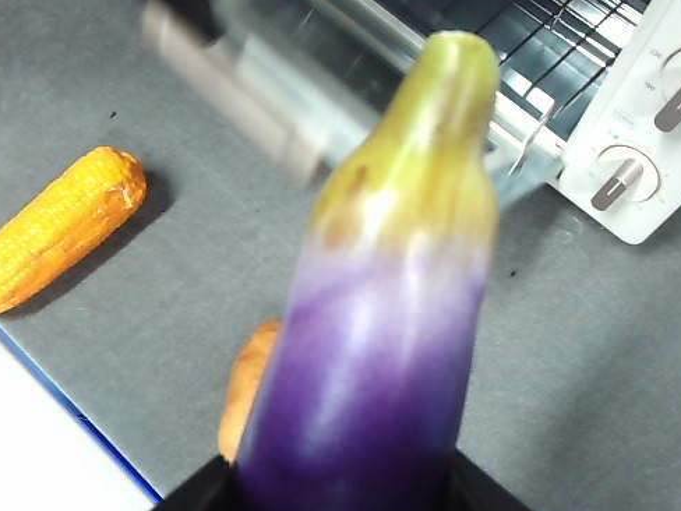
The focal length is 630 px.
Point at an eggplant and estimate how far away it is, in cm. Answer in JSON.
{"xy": [370, 367], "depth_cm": 9.5}
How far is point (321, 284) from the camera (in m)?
0.100
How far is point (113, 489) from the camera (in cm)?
36.7
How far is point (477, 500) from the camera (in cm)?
9.8
